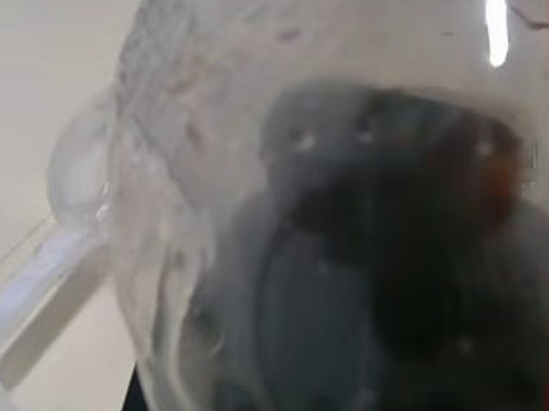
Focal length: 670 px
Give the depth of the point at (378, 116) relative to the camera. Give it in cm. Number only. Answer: 13.4
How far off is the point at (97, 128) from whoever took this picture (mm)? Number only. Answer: 271
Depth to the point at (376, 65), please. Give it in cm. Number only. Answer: 15.8
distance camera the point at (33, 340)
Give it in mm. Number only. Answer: 257
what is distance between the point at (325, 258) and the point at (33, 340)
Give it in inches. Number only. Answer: 7.8
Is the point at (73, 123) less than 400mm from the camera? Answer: yes
